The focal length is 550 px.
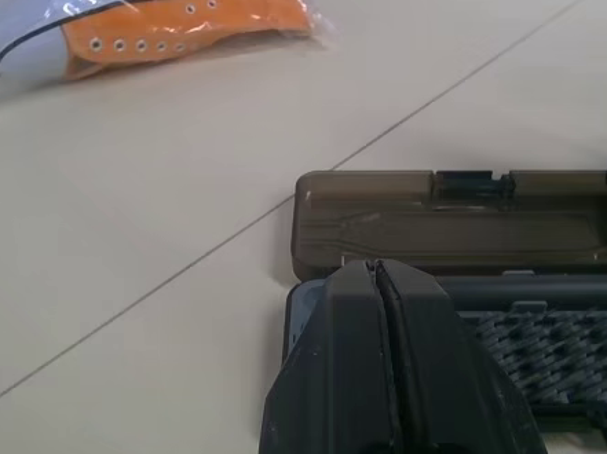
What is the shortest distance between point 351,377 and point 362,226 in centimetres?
22.3

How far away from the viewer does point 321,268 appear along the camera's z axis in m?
0.261

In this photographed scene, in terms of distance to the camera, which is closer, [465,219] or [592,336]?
[592,336]

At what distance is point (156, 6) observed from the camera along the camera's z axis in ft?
1.396

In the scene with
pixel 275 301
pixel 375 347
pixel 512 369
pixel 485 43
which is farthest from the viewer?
pixel 485 43

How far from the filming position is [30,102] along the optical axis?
1.381ft

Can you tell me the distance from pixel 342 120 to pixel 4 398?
0.264 m

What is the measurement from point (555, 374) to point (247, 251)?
0.154 metres

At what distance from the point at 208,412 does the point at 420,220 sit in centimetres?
14.4

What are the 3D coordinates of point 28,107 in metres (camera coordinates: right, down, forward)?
(-0.207, -0.090, 0.414)

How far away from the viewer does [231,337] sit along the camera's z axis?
0.238m

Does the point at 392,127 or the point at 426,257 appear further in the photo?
the point at 392,127

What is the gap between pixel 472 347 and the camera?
2.66 inches

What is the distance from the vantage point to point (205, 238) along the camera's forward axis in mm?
290

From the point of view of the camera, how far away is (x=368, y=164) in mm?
339

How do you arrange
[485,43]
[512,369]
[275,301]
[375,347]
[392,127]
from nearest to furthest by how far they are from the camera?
[375,347] < [512,369] < [275,301] < [392,127] < [485,43]

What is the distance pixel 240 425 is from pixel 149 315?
0.074m

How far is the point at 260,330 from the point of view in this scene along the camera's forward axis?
9.45 inches

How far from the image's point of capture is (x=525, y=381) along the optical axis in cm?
20.2

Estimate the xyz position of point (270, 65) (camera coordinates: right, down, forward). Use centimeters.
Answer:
(-2.8, -13.5, 45.6)

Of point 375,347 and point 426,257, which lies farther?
point 426,257

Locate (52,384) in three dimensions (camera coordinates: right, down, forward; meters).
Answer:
(-0.103, 0.065, 0.224)

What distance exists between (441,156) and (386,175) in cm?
5.1
